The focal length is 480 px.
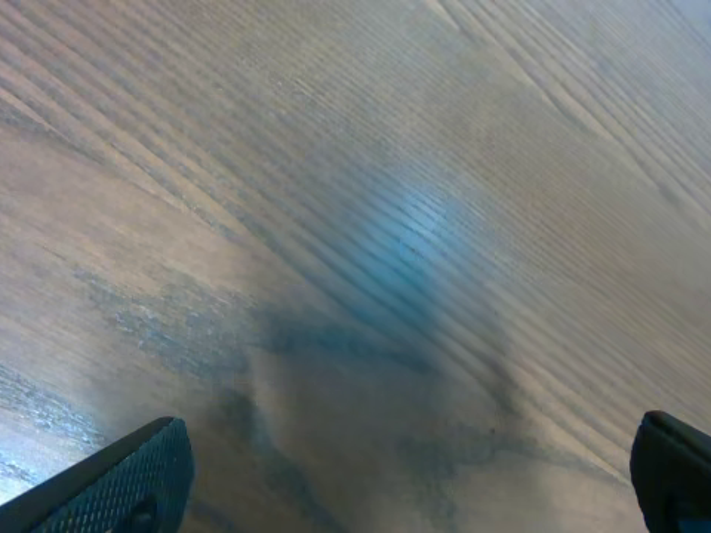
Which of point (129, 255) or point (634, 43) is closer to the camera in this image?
point (129, 255)

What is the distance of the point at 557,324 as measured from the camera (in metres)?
0.221

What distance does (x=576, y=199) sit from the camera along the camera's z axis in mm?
255

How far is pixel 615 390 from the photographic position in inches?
8.66

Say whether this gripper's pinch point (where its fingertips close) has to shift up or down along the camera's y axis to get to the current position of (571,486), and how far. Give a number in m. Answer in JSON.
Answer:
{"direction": "down", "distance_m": 0.059}

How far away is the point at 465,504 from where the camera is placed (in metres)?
0.177

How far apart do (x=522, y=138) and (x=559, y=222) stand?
5.1 centimetres

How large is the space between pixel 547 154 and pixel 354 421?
0.181 metres

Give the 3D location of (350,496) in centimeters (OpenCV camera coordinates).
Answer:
(-0.1, 7.9, 16.4)

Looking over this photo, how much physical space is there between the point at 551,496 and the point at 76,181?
0.213 metres

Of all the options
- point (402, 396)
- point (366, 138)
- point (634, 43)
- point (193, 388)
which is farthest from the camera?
point (634, 43)

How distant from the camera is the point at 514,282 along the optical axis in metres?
0.220

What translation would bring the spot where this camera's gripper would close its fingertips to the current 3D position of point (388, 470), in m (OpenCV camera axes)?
(0.003, 0.039, 0.077)

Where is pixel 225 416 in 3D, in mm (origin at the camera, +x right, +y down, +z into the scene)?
(-41, 49, 160)

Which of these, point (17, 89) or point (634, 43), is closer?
point (17, 89)

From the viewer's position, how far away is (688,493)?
0.237ft

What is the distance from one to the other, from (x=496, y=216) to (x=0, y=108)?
0.197 m

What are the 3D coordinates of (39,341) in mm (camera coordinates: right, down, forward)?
(-92, 22, 150)

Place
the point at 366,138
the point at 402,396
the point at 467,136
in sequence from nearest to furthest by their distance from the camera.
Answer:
the point at 402,396
the point at 366,138
the point at 467,136

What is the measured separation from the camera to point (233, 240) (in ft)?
0.592

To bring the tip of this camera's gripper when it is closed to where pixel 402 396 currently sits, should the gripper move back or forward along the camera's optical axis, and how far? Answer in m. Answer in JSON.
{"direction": "forward", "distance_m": 0.088}

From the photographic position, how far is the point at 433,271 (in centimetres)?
20.6

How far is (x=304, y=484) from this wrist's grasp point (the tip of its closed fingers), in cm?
8.0

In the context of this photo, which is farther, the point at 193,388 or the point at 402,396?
the point at 402,396

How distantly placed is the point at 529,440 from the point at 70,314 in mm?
175

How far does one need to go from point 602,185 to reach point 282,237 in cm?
19.2

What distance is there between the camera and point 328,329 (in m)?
0.181
